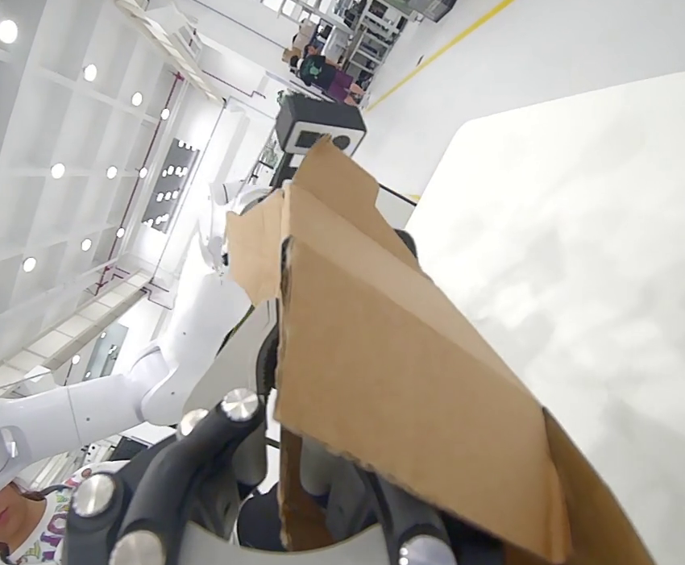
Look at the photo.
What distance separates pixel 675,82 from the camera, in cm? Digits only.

29.5

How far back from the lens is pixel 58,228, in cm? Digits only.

561.0

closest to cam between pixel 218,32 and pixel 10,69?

pixel 10,69

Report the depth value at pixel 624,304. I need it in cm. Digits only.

26.6

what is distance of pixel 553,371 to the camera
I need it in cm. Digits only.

29.6

